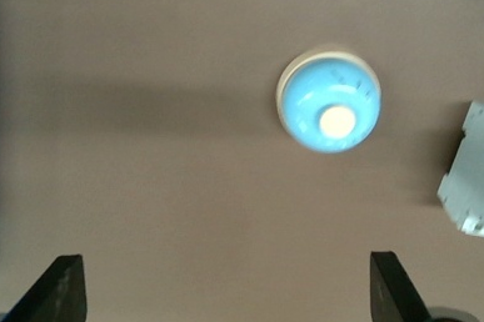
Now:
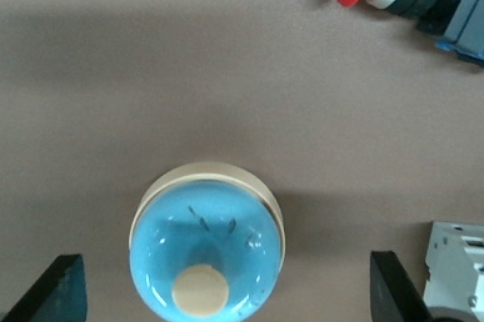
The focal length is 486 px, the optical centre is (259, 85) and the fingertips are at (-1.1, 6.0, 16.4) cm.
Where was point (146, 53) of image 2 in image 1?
out of view
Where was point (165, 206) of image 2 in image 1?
[315, 70]
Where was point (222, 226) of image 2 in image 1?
[352, 85]
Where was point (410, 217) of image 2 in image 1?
[457, 96]
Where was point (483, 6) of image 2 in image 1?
out of view
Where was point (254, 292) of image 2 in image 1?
[366, 127]
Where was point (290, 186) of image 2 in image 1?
[384, 67]
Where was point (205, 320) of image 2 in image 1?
[337, 141]
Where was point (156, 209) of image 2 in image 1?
[309, 71]
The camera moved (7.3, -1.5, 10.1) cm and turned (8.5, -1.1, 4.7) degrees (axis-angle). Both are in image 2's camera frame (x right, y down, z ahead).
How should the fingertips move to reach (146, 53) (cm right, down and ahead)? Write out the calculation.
Match in image 1: out of view, so can't triangulate
Depth ≈ 19.2 cm
Right of the camera = (x - centre x) · depth / focal length = (146 - 259) · 19.2 / 486 = -4.5 cm
Down from the camera = (y - centre y) · depth / focal length = (53 - 85) · 19.2 / 486 = -1.3 cm
Offset = (right, down, depth) - fingertips = (-4.5, -1.3, 19.2) - (-1.1, 6.0, 16.4) = (-3.4, -7.3, 2.8) cm
Between the fingers? no
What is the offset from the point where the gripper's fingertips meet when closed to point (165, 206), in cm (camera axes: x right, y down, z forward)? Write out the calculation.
Match in image 1: (315, 70)
Lens distortion: small
Without the rotation = (315, 70) rotated by (-8.5, 1.1, -4.7) degrees = (326, 137)
Parallax in x = 326 - 165 = 161 px
Pixels from centre = 326 - 259 = 67 px
Depth = (focal length · move right - pixels from centre · move ahead) / parallax = (486 · 7.3 - 67 · 10.1) / 161 = (3547.8 - 676.7) / 161 = 2871.1 / 161 = 17.8 cm
Right of the camera = (x - centre x) · depth / focal length = (165 - 259) · 17.8 / 486 = -3.4 cm
Down from the camera = (y - centre y) · depth / focal length = (206 - 85) · 17.8 / 486 = 4.4 cm
Offset = (right, down, depth) - fingertips = (-3.4, 4.4, 17.8) - (-1.1, 6.0, 16.4) = (-2.3, -1.6, 1.4) cm
Between the fingers? no
